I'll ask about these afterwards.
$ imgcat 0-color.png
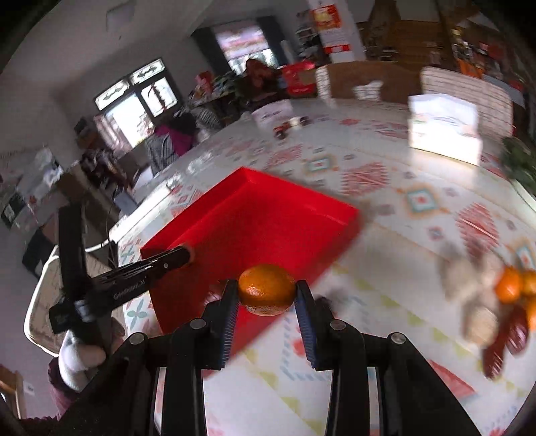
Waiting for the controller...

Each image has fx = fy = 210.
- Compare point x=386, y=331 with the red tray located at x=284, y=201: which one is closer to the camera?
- Pretty sure it's point x=386, y=331.
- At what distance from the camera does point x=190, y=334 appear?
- Around 7 centimetres.
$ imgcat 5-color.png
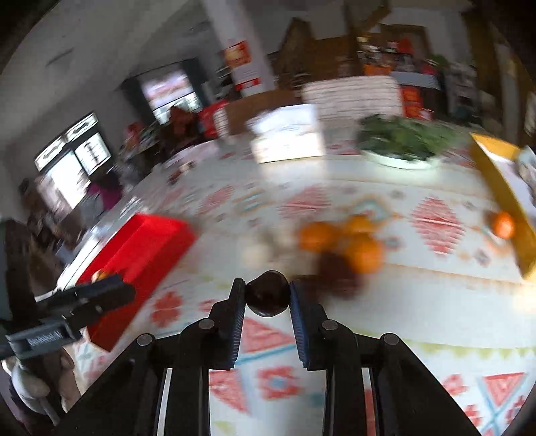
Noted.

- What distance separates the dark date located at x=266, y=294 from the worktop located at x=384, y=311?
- About 11 centimetres apart.
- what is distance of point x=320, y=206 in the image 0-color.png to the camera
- I'd estimate 24 centimetres.
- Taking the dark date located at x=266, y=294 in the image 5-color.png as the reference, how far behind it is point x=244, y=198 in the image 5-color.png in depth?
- That's about 24 centimetres.
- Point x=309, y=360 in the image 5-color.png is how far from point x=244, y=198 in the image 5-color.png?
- Straight line: 31 centimetres.
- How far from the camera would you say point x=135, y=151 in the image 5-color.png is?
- 348 centimetres from the camera.
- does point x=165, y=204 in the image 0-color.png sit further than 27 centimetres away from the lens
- Yes
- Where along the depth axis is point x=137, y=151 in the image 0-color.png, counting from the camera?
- About 375 centimetres from the camera.
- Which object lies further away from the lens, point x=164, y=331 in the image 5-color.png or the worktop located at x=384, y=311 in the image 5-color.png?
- The farther one is point x=164, y=331 in the image 5-color.png.
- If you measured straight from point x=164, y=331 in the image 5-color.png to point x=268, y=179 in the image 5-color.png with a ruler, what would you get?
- They're about 30 centimetres apart.
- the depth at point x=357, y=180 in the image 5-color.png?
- 28 centimetres.
